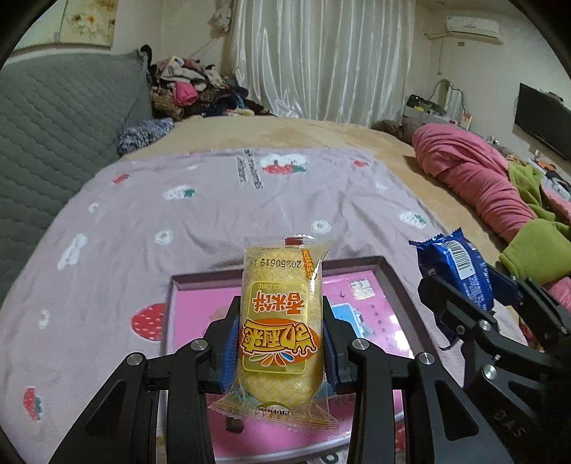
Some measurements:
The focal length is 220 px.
[INFO] real distance the yellow rice-cracker packet at (280,322) to pixel (451,379): 75mm
[INFO] camera range to pixel (451,379): 48mm
[INFO] proximity winner the pink tray at (385,266) vs the lilac strawberry-print sheet at (148,210): the pink tray
[INFO] range the pink tray at (385,266) to the lilac strawberry-print sheet at (148,210): 446mm
[INFO] measured depth of pixel (244,63): 1751mm
